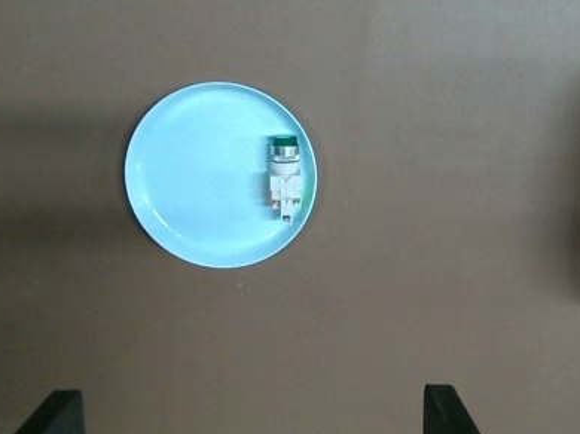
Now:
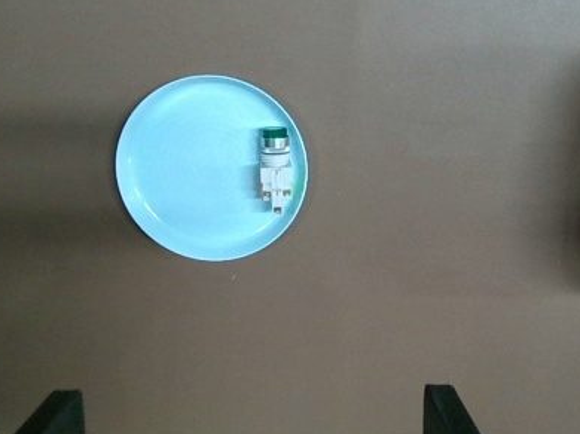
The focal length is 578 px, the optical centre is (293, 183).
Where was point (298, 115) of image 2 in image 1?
[308, 123]
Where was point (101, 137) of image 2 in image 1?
[111, 141]
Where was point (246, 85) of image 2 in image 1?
[257, 93]
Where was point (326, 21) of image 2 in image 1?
[338, 30]
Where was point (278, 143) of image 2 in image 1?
[288, 151]
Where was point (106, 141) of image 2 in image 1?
[115, 146]
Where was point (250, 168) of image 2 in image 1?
[259, 176]
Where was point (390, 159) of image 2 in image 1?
[399, 169]
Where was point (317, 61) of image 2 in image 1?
[328, 70]
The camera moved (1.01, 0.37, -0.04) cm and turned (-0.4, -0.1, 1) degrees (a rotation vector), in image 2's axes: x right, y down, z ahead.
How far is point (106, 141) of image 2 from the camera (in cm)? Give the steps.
Same point in image 1: (115, 146)
Lens distortion: small
With the camera's turn undone = (115, 146) rotated by (0.4, 0.1, -1) degrees = (115, 145)
Disparity in x = 115 − 106 = 9 px, too small to triangulate
Estimated depth ≈ 56.6 cm
